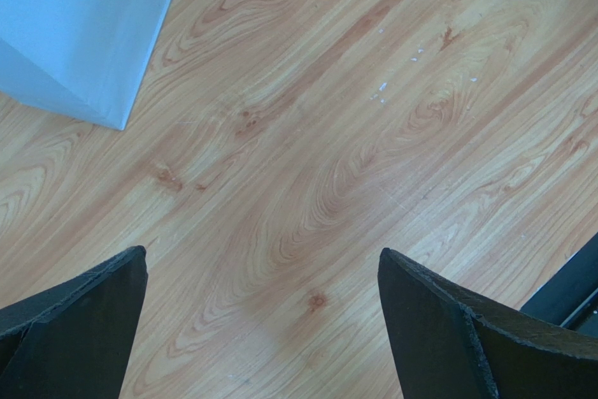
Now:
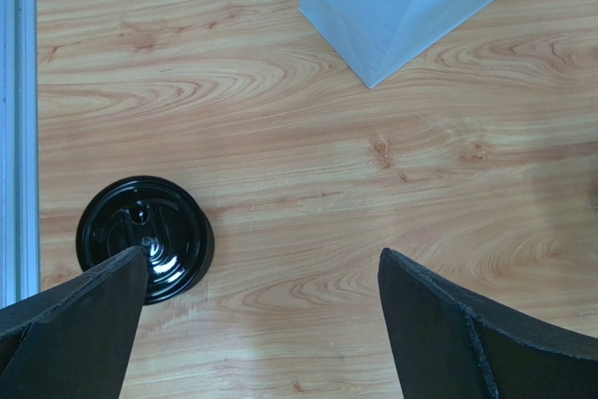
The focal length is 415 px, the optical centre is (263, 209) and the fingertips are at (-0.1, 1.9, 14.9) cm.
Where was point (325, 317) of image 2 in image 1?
[210, 356]
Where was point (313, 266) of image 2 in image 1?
[173, 320]
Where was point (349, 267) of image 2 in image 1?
[204, 298]
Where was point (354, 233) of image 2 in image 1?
[189, 266]
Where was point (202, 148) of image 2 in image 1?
[16, 285]
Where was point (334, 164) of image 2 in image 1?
[134, 218]
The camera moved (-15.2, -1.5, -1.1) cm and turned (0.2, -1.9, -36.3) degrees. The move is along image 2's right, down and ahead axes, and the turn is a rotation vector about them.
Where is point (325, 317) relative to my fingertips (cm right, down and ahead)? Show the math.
Match in image 1: (210, 356)
Lens distortion: small
Without the rotation = (210, 356) rotated by (-0.2, 1.9, 36.3) degrees = (146, 301)
Disparity in x = 146 - 325 = -179 px
Pixels from centre = 146 - 263 = -117 px
Depth = (focal length × move right - pixels from centre × move ahead) / disparity = (415 × (-15.2) - (-117) × (-1.1)) / (-179) = (-6308 - 128.7) / (-179) = -6436.7 / (-179) = 36.0 cm
Right of the camera = (x - centre x) × depth / focal length = (325 - 263) × 36.0 / 415 = 5.4 cm
Down from the camera = (y - centre y) × depth / focal length = (317 - 209) × 36.0 / 415 = 9.4 cm
Offset = (right, down, depth) - fingertips = (5.4, 9.4, 36.0) - (-0.1, 1.9, 14.9) = (5.5, 7.5, 21.1) cm
Would closing now pinch that exact spot? no
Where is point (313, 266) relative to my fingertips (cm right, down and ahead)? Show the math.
Match in image 1: (173, 320)
Lens distortion: small
Without the rotation = (173, 320) rotated by (-0.2, 1.9, 36.3) degrees = (138, 250)
Disparity in x = 138 - 313 = -175 px
Pixels from centre = 138 - 263 = -125 px
Depth = (focal length × move right - pixels from centre × move ahead) / disparity = (415 × (-15.2) - (-125) × (-1.1)) / (-175) = (-6308 - 137.5) / (-175) = -6445.5 / (-175) = 36.8 cm
Right of the camera = (x - centre x) × depth / focal length = (313 - 263) × 36.8 / 415 = 4.4 cm
Down from the camera = (y - centre y) × depth / focal length = (266 - 209) × 36.8 / 415 = 5.1 cm
Offset = (right, down, depth) - fingertips = (4.4, 5.1, 36.8) - (-0.1, 1.9, 14.9) = (4.5, 3.2, 21.9) cm
Would closing now pinch that exact spot? no
